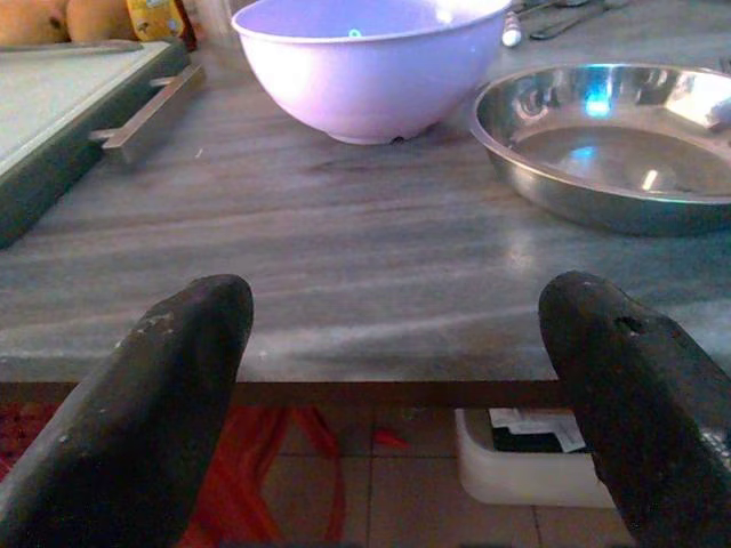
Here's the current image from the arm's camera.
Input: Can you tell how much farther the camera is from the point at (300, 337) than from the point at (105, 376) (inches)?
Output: 3.4 inches
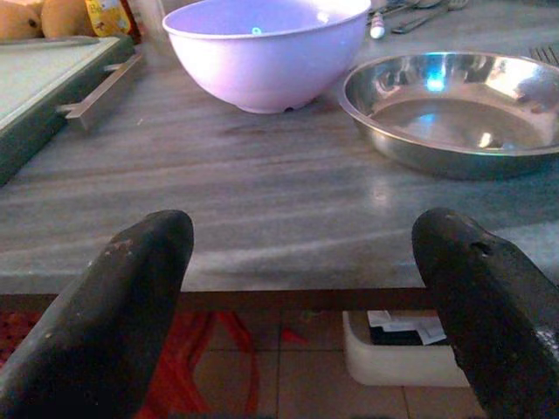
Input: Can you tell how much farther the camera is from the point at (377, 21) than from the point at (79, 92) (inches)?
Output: 4.6 inches
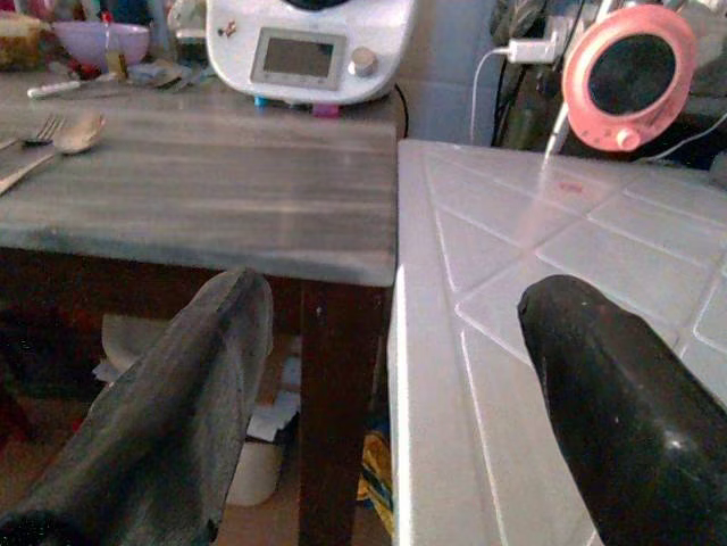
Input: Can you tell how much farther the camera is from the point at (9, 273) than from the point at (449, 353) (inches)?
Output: 3.8 inches
